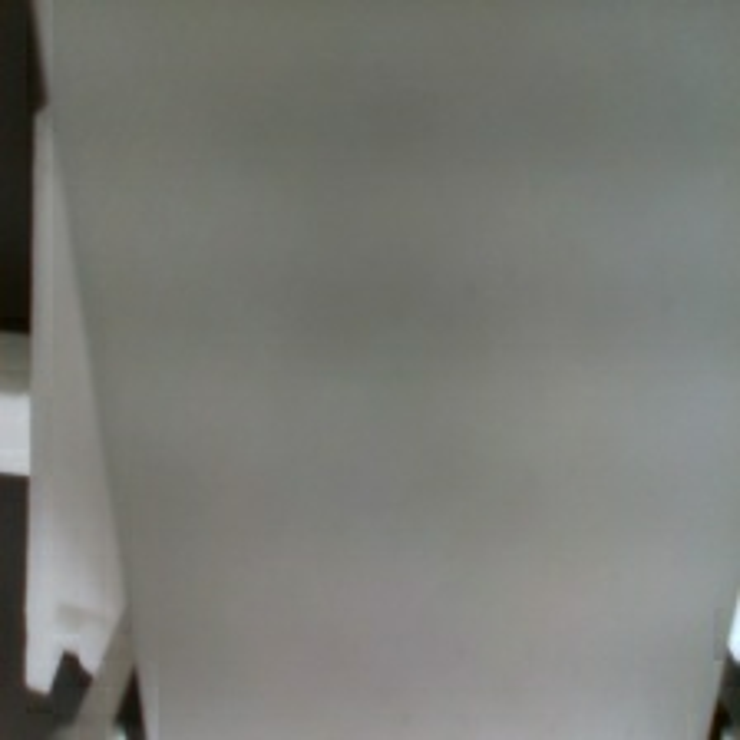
Say which is more distant from the camera: the surface at 21,209 or the surface at 8,523. Reply in plain English.
The surface at 8,523, I'd say.
Estimate the true distance between the surface at 8,523 and the surface at 21,209. Reply in plain English.
88 millimeters or so.
